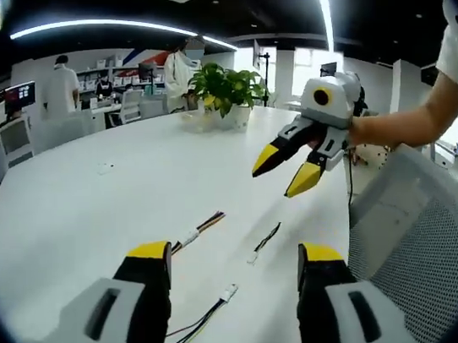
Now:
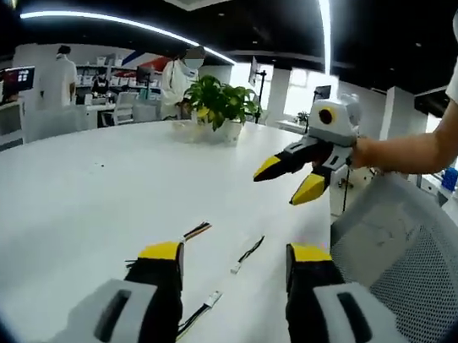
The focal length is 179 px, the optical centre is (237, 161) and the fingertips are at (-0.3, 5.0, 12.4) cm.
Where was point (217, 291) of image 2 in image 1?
[233, 284]
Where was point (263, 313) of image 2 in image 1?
[281, 305]
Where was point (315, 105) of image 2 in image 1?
[309, 86]
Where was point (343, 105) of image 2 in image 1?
[339, 84]
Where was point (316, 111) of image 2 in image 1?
[310, 92]
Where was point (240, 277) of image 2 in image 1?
[256, 268]
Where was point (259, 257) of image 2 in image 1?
[276, 245]
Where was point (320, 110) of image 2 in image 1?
[315, 91]
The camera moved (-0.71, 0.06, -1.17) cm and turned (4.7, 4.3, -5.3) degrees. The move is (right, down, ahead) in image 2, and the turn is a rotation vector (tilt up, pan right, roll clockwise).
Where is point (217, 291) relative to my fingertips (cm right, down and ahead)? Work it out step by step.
In image 1: (233, 284)
Lens distortion: too large to triangulate
Depth ≈ 17.2 cm
Right of the camera ≈ -2.4 cm
Down from the camera ≈ 15.6 cm
From the fingertips = (right, down, depth) - fingertips = (-2.4, 15.6, 17.2) - (-0.3, 5.0, 12.4) = (-2.1, 10.6, 4.8) cm
Would closing now pinch that exact spot? no
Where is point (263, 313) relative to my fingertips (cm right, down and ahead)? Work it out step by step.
In image 1: (281, 305)
Lens distortion: too large to triangulate
Depth ≈ 14.7 cm
Right of the camera ≈ 2.9 cm
Down from the camera ≈ 17.3 cm
From the fingertips = (right, down, depth) - fingertips = (2.9, 17.3, 14.7) - (-0.3, 5.0, 12.4) = (3.2, 12.3, 2.3) cm
Would closing now pinch that exact spot? no
